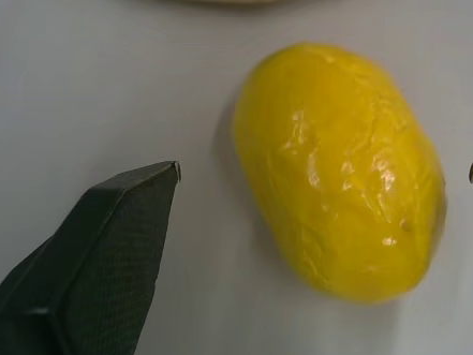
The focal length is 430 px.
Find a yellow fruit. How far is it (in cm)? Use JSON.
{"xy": [340, 163], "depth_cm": 9.5}
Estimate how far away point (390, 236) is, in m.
0.09
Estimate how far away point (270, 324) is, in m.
0.12
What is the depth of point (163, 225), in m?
0.09
